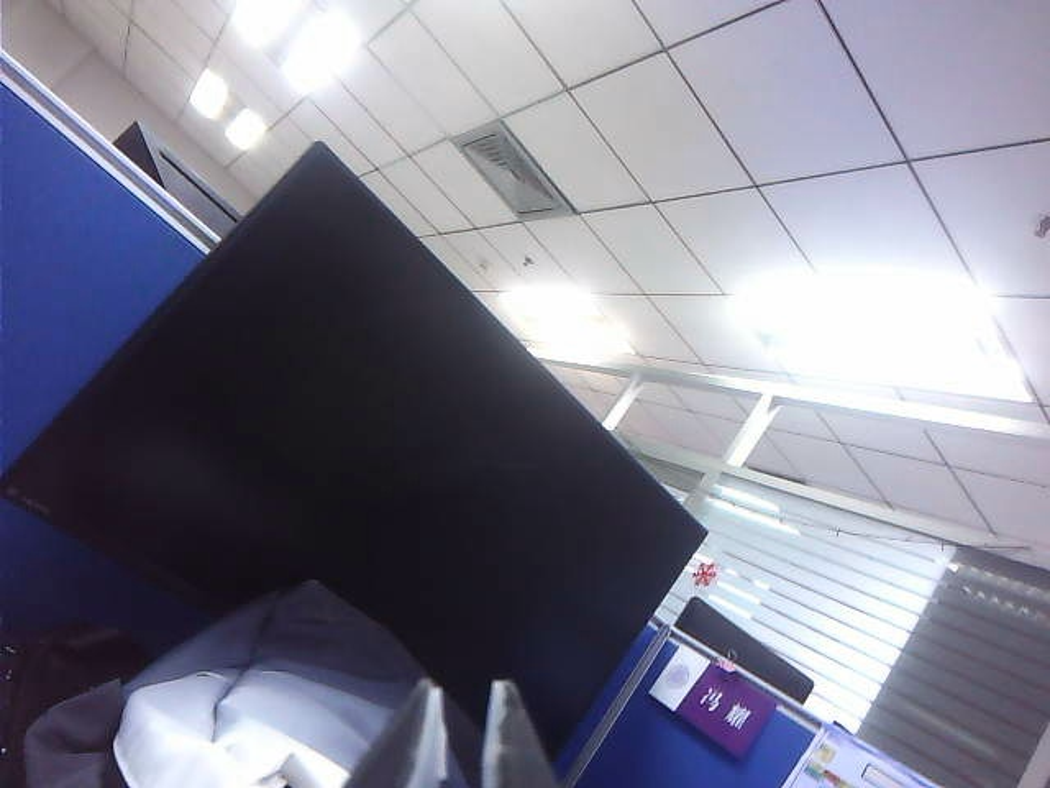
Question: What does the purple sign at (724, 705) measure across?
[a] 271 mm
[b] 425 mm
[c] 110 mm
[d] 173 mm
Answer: [c]

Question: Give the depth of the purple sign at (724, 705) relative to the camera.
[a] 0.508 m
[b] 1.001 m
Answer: [b]

